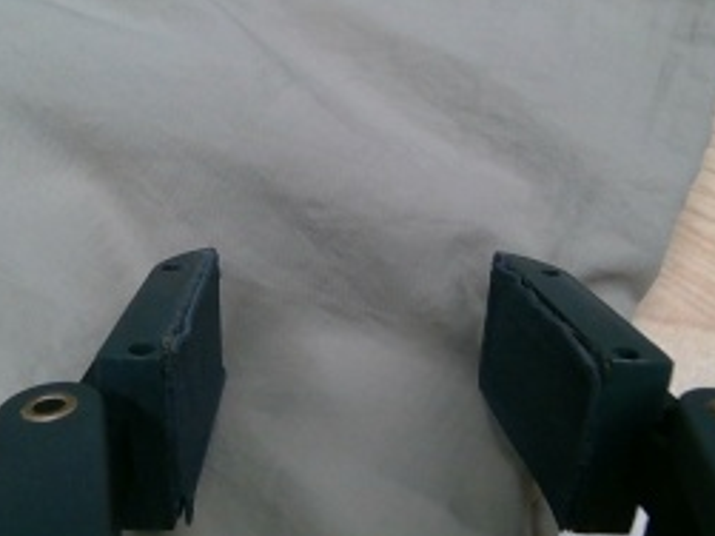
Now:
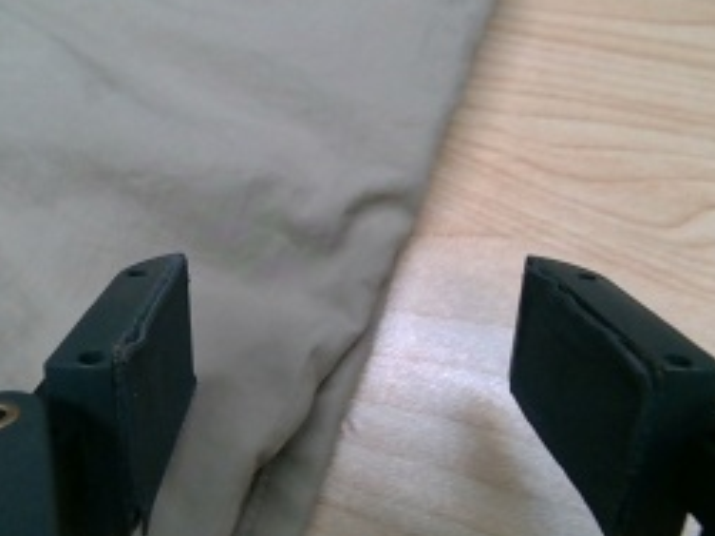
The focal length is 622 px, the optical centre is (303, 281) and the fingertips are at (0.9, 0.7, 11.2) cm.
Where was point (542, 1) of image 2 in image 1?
out of view
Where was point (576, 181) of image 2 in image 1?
out of view
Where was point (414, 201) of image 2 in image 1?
[645, 282]
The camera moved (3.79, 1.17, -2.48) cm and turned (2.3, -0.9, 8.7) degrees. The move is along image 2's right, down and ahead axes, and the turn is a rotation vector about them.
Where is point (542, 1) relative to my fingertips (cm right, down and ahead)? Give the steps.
In image 1: out of view, so can't triangulate
Depth by eye: about 17.7 cm
Right of the camera: about 6.9 cm
Down from the camera: about -8.1 cm
Offset = (right, down, depth) - fingertips = (6.9, -8.1, 17.7) - (0.9, 0.7, 11.2) = (6.0, -8.8, 6.5) cm
Is that point where the fingertips would close? no
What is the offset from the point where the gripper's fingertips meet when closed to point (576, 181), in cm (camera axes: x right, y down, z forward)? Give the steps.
In image 1: out of view, so can't triangulate
Depth by eye: about 14.4 cm
Right of the camera = (x - centre x) * depth / focal length = (576 - 303) * 14.4 / 622 = 6.3 cm
Down from the camera = (y - centre y) * depth / focal length = (181 - 281) * 14.4 / 622 = -2.3 cm
Offset = (right, down, depth) - fingertips = (6.3, -2.3, 14.4) - (0.9, 0.7, 11.2) = (5.4, -3.0, 3.2) cm
Is that point where the fingertips would close? no
